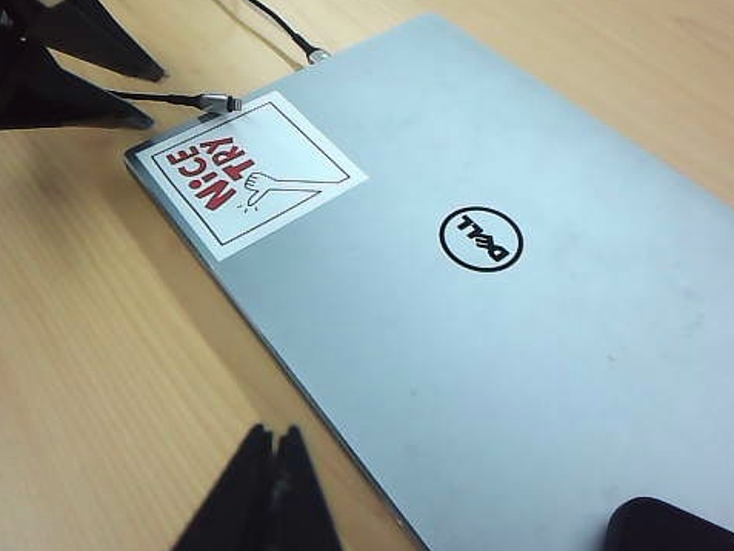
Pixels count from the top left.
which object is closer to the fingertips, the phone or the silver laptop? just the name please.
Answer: the phone
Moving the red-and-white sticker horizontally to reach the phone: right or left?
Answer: right
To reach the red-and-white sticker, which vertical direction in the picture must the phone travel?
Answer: up
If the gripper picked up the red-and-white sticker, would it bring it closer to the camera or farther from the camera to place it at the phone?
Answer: closer
